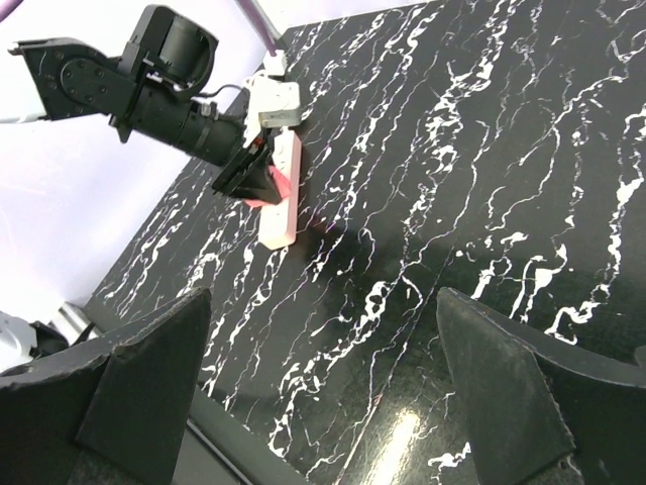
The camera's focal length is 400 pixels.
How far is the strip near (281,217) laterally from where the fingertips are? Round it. Compared with the fingertips, the strip near (281,217) sits off to the side by 2 inches left.
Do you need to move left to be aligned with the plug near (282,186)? Yes
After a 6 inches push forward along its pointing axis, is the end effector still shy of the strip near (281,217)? Yes
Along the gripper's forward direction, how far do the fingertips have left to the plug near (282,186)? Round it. For the fingertips to be even with the plug near (282,186), the arm must advance 13 inches.
